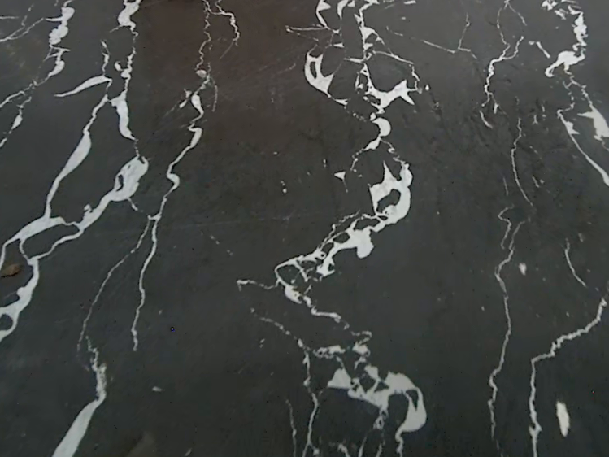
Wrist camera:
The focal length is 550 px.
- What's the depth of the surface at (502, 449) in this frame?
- 154 mm
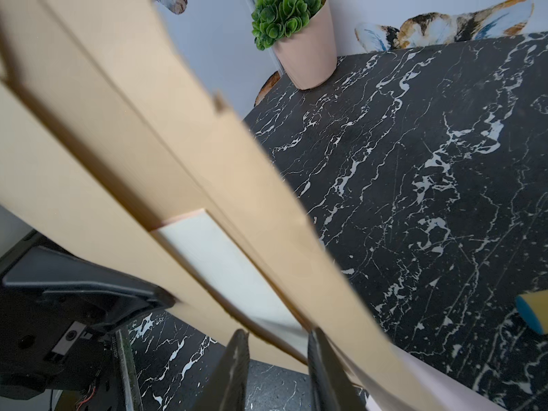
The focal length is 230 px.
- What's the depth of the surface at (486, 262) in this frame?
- 203 mm
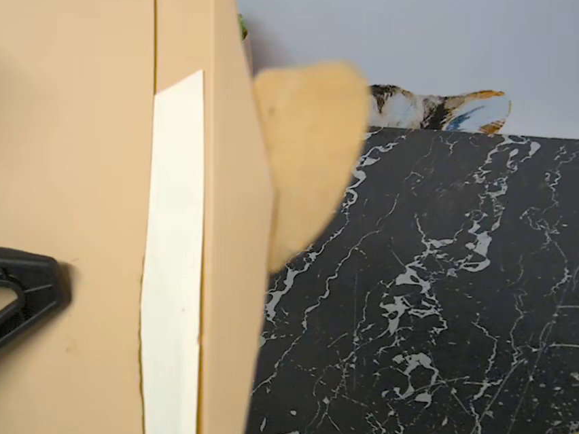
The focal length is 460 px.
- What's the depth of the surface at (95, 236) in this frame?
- 124 mm
